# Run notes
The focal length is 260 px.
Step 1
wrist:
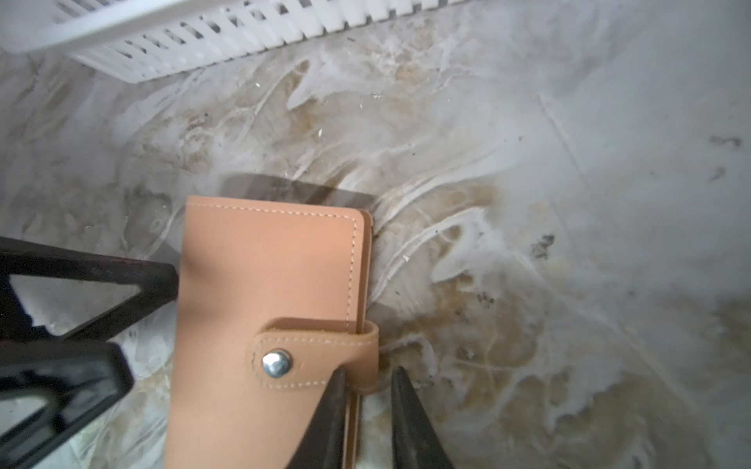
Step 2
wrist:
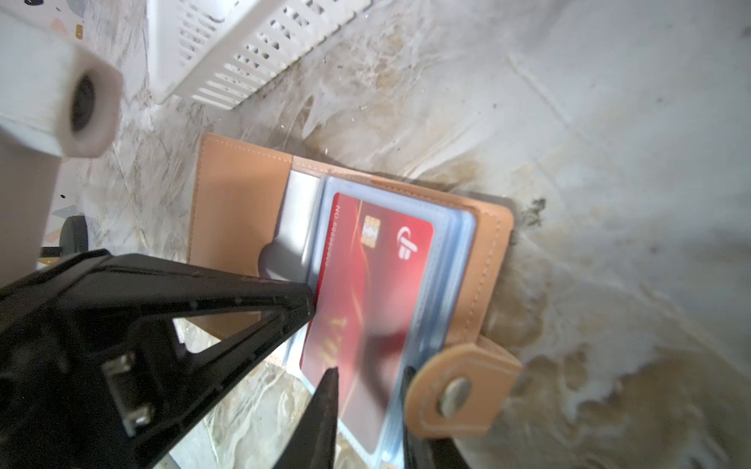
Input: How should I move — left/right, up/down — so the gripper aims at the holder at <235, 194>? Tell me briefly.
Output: Move 7.5 cm to the left and 4.2 cm up to align with the holder at <235, 194>.
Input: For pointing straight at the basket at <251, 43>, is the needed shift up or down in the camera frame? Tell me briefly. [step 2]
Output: Up in the wrist-cam view.
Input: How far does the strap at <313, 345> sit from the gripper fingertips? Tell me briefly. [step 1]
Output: 2.5 cm from the fingertips.
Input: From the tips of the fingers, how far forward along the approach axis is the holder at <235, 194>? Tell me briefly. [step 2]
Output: The holder at <235, 194> is 7.4 cm ahead.
